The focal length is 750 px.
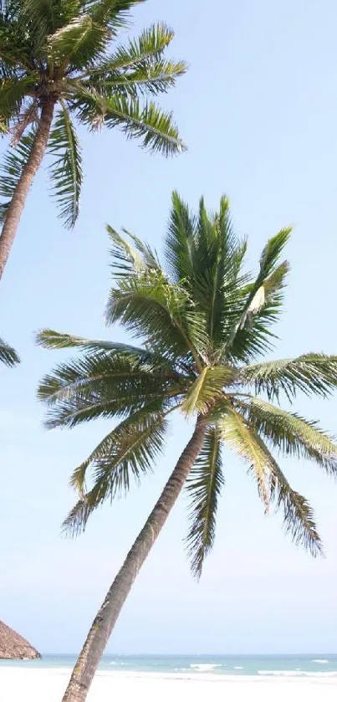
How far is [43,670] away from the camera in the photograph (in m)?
42.2

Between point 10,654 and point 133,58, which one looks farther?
point 10,654

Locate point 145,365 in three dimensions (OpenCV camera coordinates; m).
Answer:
(-0.39, 0.24, 12.82)

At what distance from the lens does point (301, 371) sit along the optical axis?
1231 centimetres

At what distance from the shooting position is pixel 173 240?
13.9m

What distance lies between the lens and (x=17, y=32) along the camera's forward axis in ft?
40.5

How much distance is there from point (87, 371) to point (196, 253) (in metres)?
2.97

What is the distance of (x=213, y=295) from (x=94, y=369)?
2.44 metres

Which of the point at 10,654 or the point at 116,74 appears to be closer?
the point at 116,74

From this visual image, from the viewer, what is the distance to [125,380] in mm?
12961

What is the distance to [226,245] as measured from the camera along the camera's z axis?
13367mm

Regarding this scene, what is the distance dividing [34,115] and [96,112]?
44.4 inches

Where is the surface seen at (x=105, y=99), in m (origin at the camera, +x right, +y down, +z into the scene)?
(-1.14, -4.56, 13.57)

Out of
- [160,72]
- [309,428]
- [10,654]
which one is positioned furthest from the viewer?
[10,654]

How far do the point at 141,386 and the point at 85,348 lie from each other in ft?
3.90

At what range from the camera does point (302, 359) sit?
40.0ft

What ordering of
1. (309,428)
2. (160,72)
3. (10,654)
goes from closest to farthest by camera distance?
(309,428), (160,72), (10,654)

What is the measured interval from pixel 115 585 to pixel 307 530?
3.35m

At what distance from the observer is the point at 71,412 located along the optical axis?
1304cm

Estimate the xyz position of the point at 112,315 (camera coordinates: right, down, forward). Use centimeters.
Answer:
(-89, -56, 1182)

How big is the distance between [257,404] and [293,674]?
45.3 m

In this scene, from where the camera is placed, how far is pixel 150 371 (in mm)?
12805
